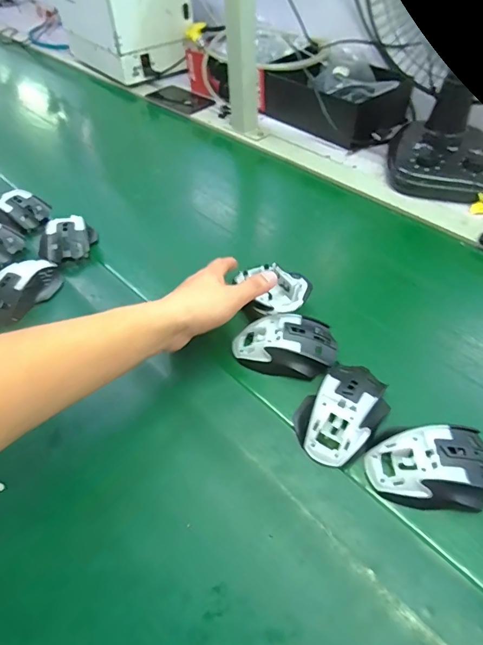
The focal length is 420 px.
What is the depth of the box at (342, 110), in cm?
82.8
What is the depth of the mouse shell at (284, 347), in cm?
48.1
